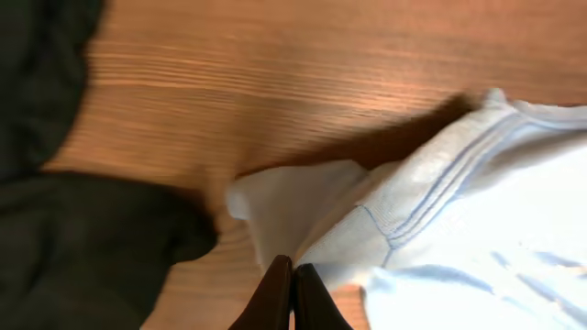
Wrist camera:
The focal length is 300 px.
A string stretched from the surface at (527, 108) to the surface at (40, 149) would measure 38.1 centimetres.
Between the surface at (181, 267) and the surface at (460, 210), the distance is 23.1 centimetres.
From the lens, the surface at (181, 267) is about 25.6 centimetres away.
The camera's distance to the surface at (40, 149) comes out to 23.6 centimetres.
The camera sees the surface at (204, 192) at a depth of 24.7 centimetres.
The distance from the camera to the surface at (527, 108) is 22.3 centimetres.
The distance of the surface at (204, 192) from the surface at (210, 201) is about 0.9 centimetres.
